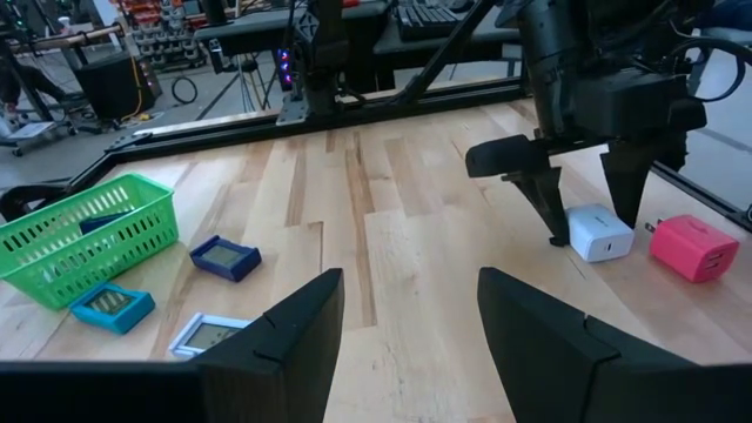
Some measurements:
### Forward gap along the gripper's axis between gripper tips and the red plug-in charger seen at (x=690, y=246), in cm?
around 14.8 cm

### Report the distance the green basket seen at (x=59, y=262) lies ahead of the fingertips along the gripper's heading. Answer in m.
around 0.194 m

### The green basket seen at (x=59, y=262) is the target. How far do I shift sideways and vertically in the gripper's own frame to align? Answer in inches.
left: 11.3 in, down: 3.7 in

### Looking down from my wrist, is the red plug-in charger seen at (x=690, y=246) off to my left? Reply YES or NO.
NO

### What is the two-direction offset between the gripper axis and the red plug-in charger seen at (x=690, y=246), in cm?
right: 21.0 cm, down: 5.7 cm

